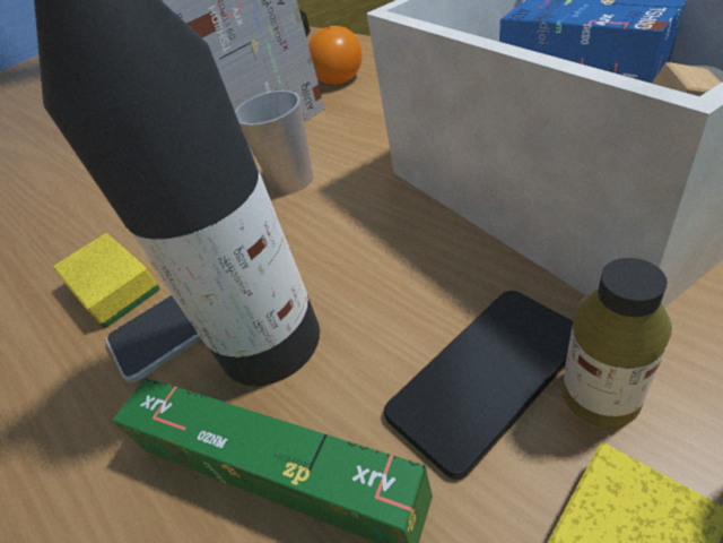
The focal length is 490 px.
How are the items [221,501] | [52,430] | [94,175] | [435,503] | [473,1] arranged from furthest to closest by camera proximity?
[473,1], [52,430], [221,501], [435,503], [94,175]

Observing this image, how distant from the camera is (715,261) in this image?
379mm

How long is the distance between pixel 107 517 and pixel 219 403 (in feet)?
0.367

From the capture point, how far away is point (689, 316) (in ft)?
1.175

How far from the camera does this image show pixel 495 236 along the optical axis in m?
0.453

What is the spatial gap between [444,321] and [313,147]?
0.333m

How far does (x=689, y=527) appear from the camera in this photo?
24.7 centimetres

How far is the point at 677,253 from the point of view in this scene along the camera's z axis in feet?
1.052

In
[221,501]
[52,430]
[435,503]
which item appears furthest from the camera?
[52,430]

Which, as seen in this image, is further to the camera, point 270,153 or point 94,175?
point 270,153

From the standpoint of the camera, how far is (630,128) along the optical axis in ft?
0.920

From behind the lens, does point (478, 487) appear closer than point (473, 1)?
Yes

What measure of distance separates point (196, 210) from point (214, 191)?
0.047 ft

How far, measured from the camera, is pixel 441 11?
1.536ft

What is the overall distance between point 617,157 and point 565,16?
16.9 cm

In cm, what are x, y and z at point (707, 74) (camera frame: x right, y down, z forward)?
(24.6, -14.0, 35.1)

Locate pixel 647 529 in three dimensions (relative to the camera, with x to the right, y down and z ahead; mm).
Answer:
(145, 130, 249)

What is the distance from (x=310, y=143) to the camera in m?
0.642

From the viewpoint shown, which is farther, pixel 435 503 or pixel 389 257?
pixel 389 257

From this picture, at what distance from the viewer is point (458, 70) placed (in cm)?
37.8

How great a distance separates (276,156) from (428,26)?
0.211m

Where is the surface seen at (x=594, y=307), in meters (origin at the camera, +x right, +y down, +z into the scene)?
(0.126, 0.019, 0.268)

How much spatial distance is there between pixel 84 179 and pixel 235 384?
1.538 feet
